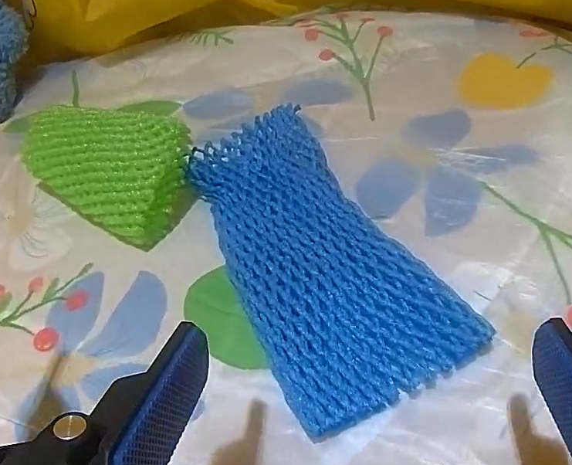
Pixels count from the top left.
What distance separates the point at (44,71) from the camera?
15.2in
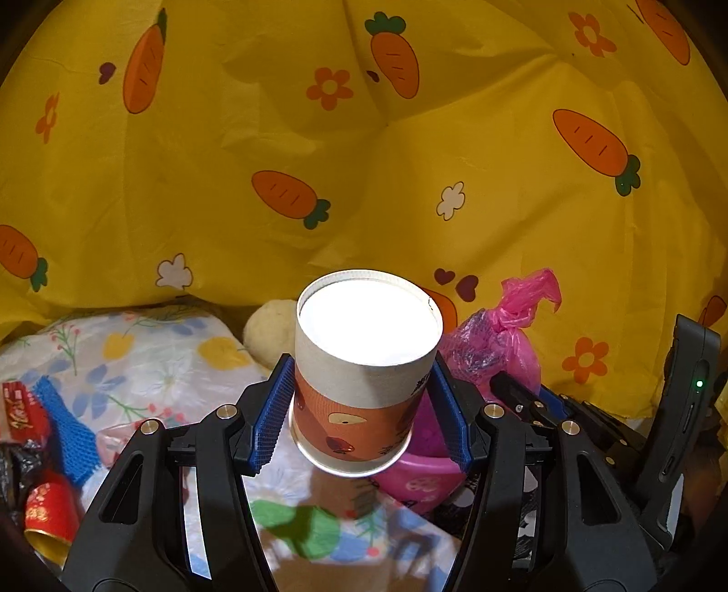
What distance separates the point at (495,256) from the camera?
16.3in
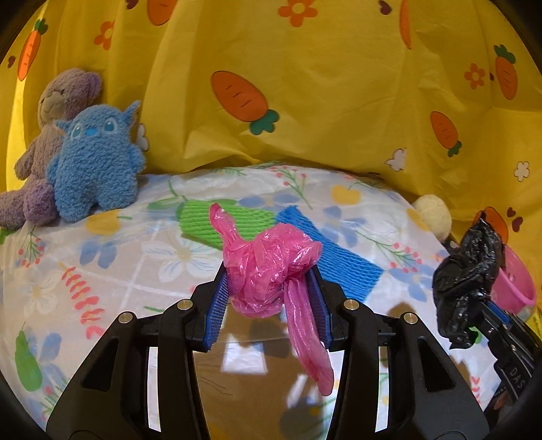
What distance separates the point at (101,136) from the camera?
9.2in
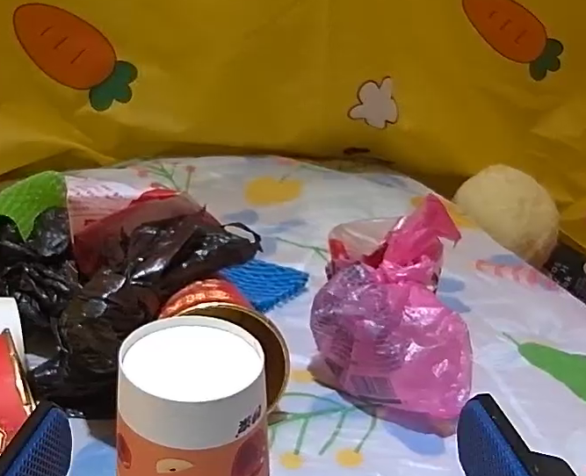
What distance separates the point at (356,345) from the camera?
10.7in
